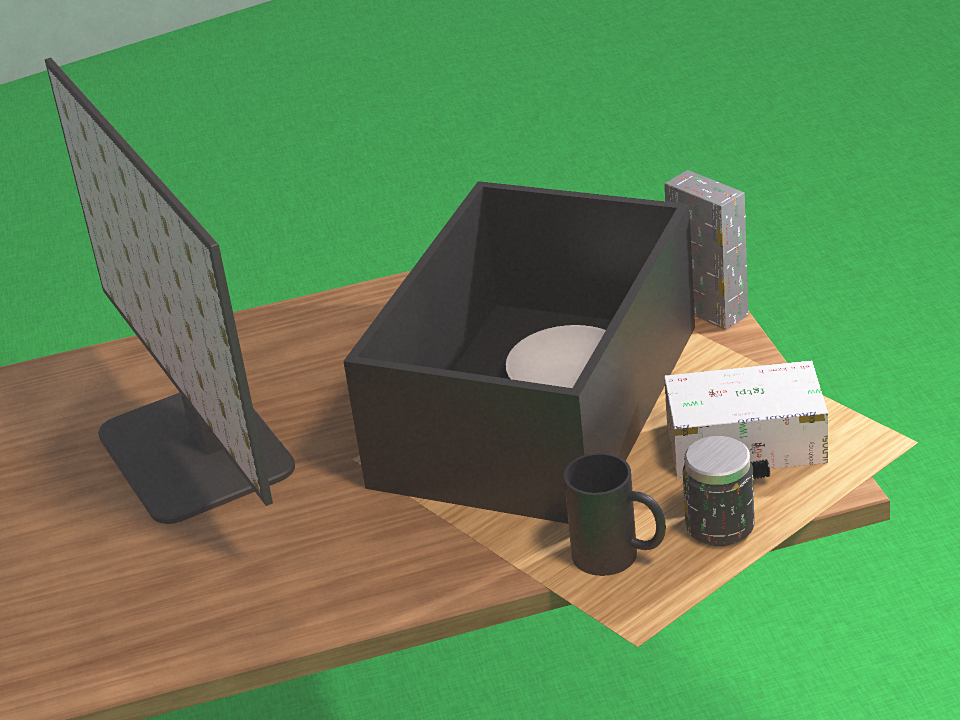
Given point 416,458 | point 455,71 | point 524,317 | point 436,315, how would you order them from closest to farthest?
point 416,458 < point 436,315 < point 524,317 < point 455,71

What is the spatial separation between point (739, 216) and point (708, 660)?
2.868 ft

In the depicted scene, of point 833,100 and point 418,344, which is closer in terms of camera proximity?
point 418,344

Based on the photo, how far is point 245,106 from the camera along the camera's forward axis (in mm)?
4501

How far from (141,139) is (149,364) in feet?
7.040

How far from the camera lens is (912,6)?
15.002ft

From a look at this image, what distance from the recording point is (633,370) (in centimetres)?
209.5

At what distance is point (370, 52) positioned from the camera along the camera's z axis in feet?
15.319

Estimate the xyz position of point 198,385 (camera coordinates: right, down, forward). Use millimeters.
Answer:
(-296, 27, 2050)

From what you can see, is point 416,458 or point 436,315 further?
point 436,315

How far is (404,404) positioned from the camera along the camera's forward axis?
2.027 m

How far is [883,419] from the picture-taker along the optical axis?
3.291 m

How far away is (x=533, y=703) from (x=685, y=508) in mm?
920

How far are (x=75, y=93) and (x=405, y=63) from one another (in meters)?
2.558

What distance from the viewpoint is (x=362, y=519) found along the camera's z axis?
2079 mm

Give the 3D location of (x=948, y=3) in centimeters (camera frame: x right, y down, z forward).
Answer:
(109.9, -83.6, 456.6)

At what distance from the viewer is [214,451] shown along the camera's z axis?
86.09 inches
